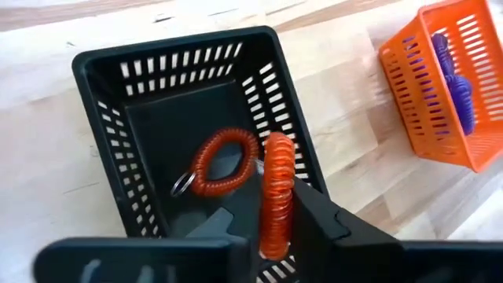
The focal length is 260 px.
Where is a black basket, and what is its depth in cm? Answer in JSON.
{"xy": [170, 90], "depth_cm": 18.0}
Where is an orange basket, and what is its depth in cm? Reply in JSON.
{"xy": [457, 18], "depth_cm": 27.5}
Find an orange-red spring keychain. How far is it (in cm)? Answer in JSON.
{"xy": [280, 149], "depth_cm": 9.0}
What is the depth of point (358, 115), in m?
0.253
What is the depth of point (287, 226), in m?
0.088
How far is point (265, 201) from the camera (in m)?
0.086
